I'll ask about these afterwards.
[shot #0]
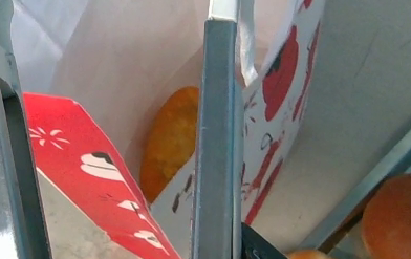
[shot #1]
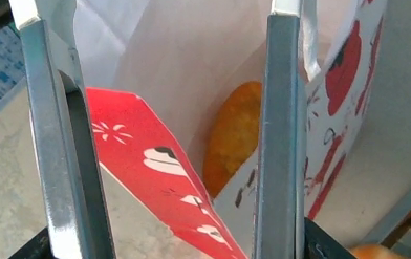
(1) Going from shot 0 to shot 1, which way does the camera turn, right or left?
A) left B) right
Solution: A
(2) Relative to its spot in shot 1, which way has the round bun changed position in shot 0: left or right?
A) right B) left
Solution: B
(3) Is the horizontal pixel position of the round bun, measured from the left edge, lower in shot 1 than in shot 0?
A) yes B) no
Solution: B
